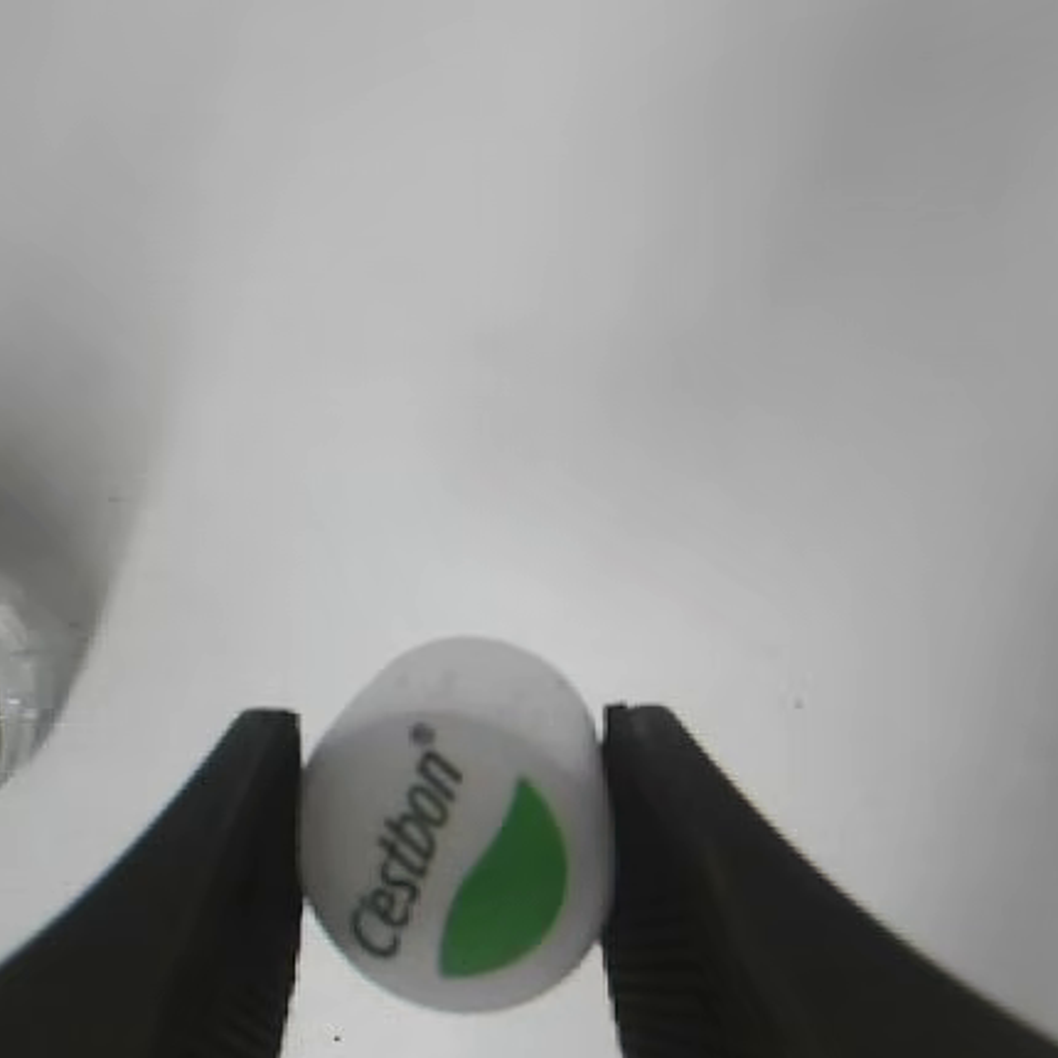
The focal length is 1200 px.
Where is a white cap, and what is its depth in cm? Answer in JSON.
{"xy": [453, 818], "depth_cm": 11.0}
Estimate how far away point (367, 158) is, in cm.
27.2
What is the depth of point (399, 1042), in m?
0.292
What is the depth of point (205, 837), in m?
0.092
